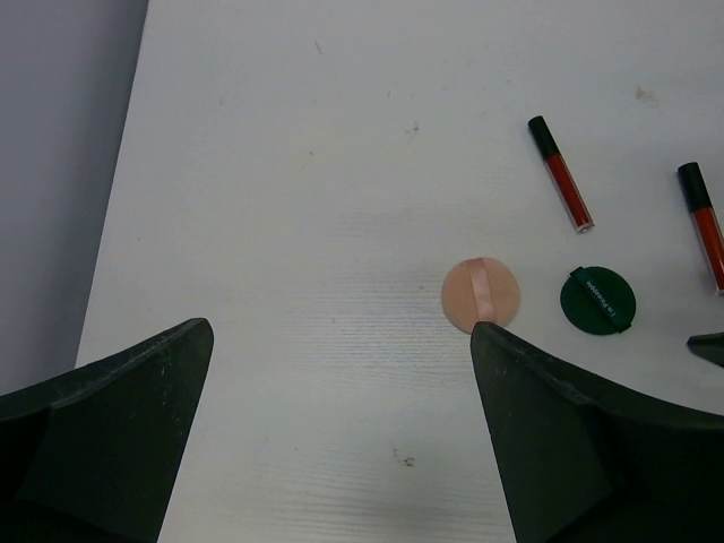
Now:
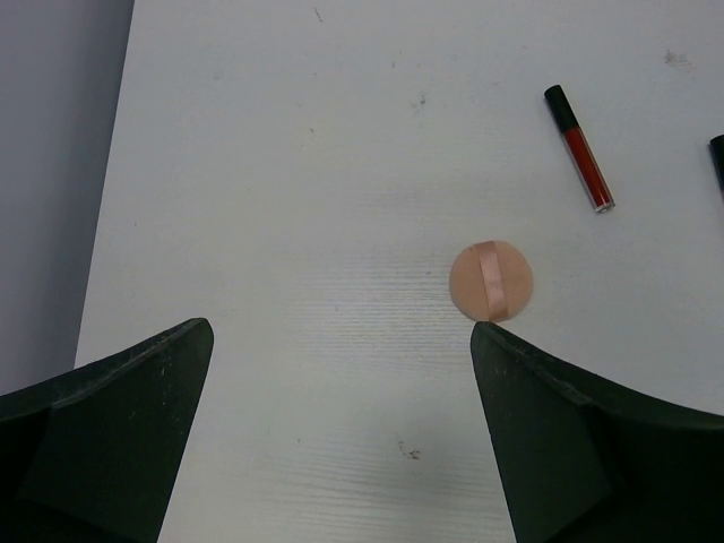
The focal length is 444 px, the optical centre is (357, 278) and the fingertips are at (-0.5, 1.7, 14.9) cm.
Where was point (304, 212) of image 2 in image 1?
[303, 229]
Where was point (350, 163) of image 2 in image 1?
[347, 184]
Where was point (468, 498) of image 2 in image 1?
[461, 504]
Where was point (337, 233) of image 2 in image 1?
[334, 249]
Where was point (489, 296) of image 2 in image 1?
[479, 309]
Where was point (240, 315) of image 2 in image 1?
[239, 326]
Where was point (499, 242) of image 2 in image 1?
[488, 259]
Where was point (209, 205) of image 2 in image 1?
[212, 221]
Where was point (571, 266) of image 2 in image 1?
[555, 281]
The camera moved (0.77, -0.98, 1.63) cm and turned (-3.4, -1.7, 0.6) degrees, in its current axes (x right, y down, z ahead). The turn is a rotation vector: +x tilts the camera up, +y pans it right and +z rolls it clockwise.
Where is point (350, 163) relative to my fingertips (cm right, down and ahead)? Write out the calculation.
Same point in image 1: (347, 184)
Lens distortion: small
With the camera's turn undone = (347, 184) rotated by (3.4, 1.7, -0.6) degrees = (359, 156)
Disparity in x = 359 - 350 = 9 px, too small to triangulate
Depth by eye ~ 36.0 cm
Right of the camera = (x - centre x) * depth / focal length = (350 - 357) * 36.0 / 444 = -0.6 cm
Down from the camera = (y - centre y) * depth / focal length = (163 - 278) * 36.0 / 444 = -9.3 cm
Offset = (right, down, depth) - fingertips = (-0.6, -9.3, 36.0) - (-0.5, 1.7, 14.9) = (-0.1, -11.0, 21.1) cm
Between the fingers? no
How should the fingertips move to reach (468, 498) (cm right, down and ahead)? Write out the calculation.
Same point in image 1: (461, 504)
Lens distortion: small
With the camera's turn undone = (461, 504) rotated by (3.4, 1.7, -0.6) degrees = (474, 472)
Disparity in y = 472 - 498 = -26 px
Pixels from centre = 472 - 278 = 194 px
Depth = (focal length * move down - pixels from centre * move ahead) / disparity = (444 * (-0.98) - 194 * 1.63) / (-26) = (-435.12 - 316.22) / (-26) = -751.34 / (-26) = 28.9 cm
Right of the camera ~ 7.3 cm
Down from the camera ~ 14.5 cm
Offset = (right, down, depth) - fingertips = (7.3, 14.5, 28.9) - (-0.5, 1.7, 14.9) = (7.8, 12.8, 14.0) cm
Between the fingers? no
